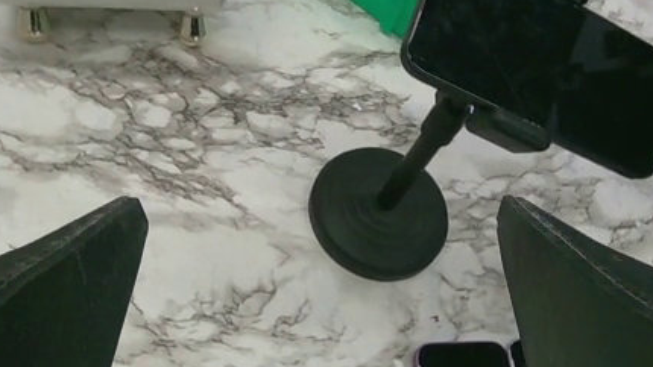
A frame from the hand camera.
If someone looks at a mirrored copy of this photo, which side, right or left, should they search for the phone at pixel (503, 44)?
A: left
B: right
A
Should someone behind the camera, looking the same way, grab the phone with their left or right hand to avoid reaching across their body?
A: left
B: right
B
